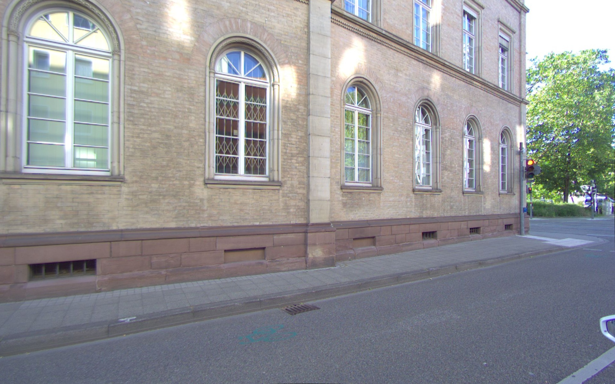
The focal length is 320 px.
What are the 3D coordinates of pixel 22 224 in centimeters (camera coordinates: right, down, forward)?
(-427, 43, 469)

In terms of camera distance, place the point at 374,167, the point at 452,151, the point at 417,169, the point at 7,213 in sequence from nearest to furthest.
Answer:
the point at 7,213 < the point at 374,167 < the point at 417,169 < the point at 452,151

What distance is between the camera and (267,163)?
21.9 feet

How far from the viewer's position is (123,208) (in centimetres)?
531

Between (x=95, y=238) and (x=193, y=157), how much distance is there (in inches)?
79.5

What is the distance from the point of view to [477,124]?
486 inches

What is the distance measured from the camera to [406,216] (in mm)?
9432

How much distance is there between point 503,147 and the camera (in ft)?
46.9

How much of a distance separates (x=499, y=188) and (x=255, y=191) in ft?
40.0

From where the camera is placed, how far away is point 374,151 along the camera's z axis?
8.78 metres

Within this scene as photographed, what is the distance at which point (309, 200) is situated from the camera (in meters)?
6.93

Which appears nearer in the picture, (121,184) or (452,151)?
(121,184)

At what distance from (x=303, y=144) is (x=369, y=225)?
114 inches

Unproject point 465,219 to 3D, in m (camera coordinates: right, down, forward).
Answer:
(5.70, 0.88, 11.54)

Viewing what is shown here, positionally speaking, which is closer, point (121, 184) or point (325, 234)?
point (121, 184)

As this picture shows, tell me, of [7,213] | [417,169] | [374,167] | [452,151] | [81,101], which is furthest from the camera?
[452,151]

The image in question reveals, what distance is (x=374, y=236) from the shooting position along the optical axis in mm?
8522

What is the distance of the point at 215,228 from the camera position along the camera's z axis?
604cm

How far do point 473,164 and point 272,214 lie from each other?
371 inches

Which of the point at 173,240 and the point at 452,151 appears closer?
the point at 173,240

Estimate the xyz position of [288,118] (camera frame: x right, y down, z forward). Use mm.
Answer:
(-463, -1572, 6794)

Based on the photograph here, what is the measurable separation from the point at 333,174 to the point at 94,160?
4.93 meters

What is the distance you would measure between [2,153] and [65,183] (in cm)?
85
